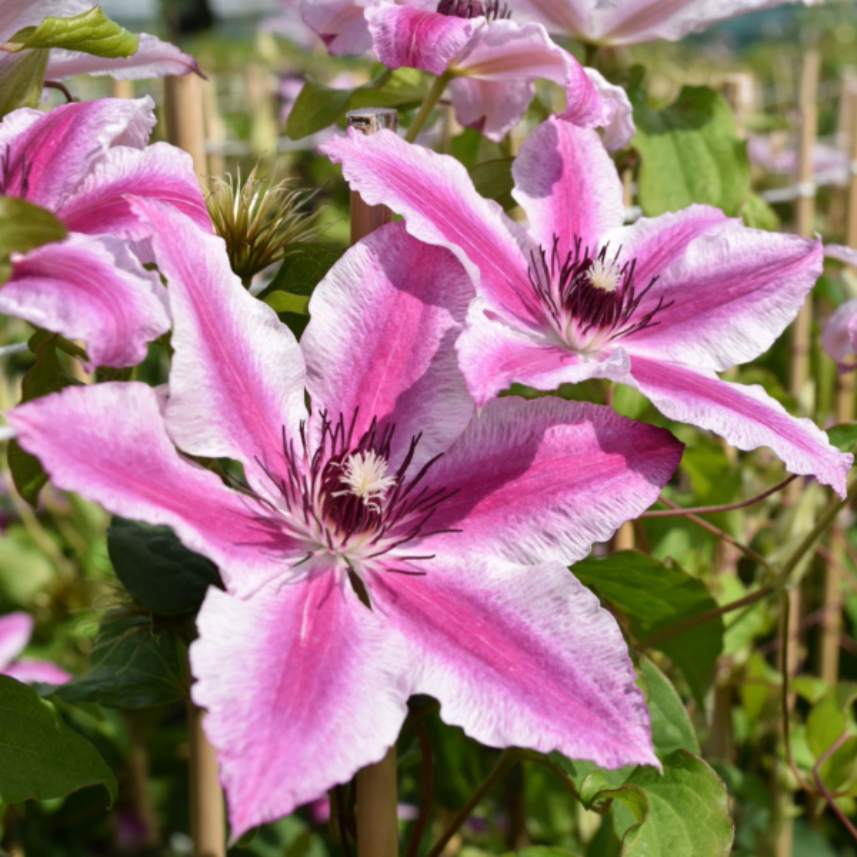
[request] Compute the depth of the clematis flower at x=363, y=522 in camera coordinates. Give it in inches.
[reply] Looks like 13.9 inches.
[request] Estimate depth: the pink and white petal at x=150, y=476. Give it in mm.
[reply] 324 millimetres from the camera.
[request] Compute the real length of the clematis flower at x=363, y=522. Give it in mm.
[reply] I'd put the clematis flower at x=363, y=522 at 156 millimetres.
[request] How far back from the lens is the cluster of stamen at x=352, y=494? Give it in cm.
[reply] Close to 35.0 centimetres.
